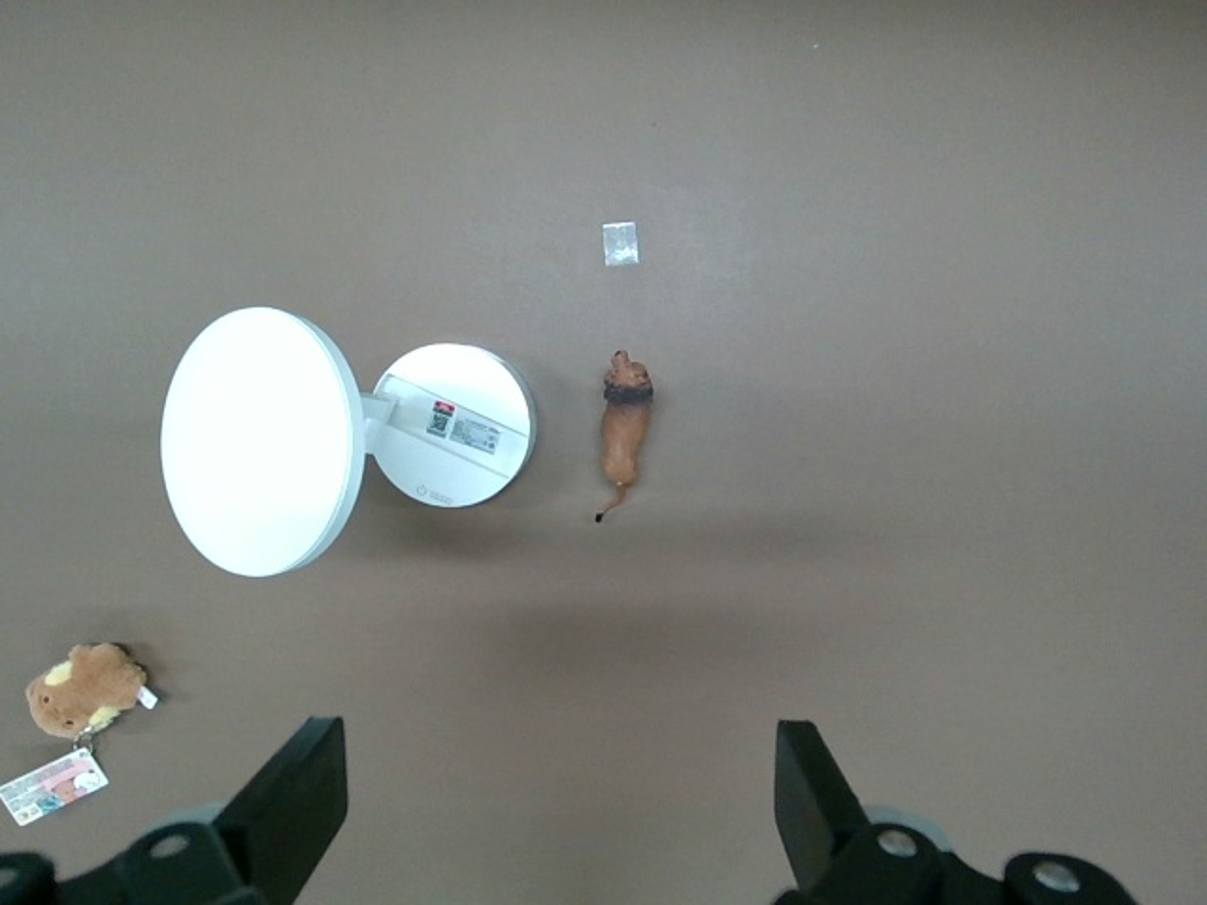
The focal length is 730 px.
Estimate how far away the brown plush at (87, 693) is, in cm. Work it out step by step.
Real span: about 5.8 cm
Opposite edges: (63, 663), (111, 722)
Apparent span = sqrt((111 - 63)^2 + (722 - 663)^2) = 76 px
Depth = focal length * real span / apparent span = 730 * 5.8 / 76 = 55.7 cm
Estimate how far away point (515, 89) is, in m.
0.518
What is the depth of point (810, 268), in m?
0.526
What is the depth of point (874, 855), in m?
0.101
